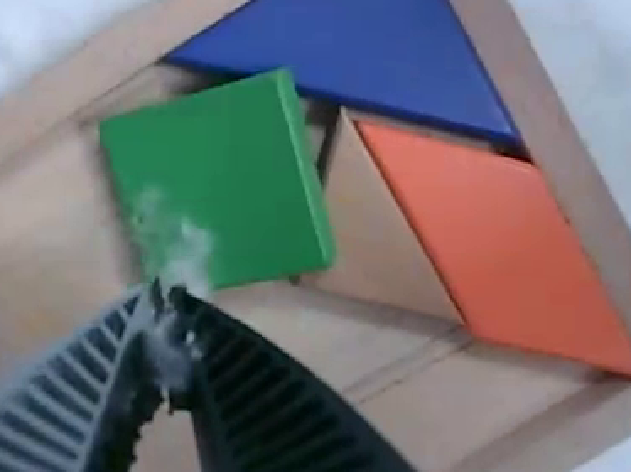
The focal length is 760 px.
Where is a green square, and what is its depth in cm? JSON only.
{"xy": [220, 196], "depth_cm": 13.9}
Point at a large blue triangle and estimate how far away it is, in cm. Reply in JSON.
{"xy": [363, 24], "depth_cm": 13.8}
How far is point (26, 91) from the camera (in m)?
0.142
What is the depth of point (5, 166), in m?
0.147
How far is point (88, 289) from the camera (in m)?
0.152
